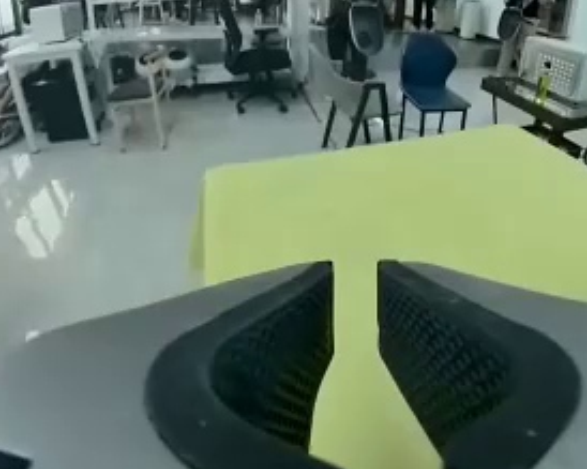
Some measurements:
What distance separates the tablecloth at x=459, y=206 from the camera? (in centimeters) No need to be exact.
60 centimeters or so.
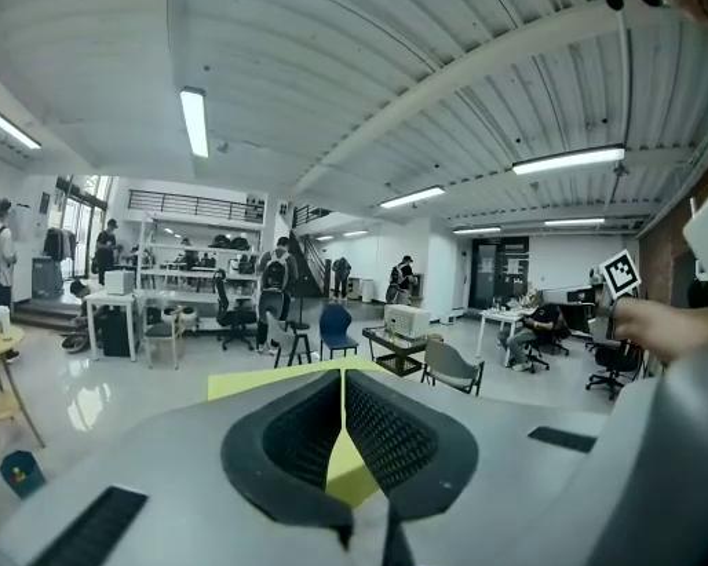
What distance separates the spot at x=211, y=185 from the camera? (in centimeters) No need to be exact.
355 centimeters or so.
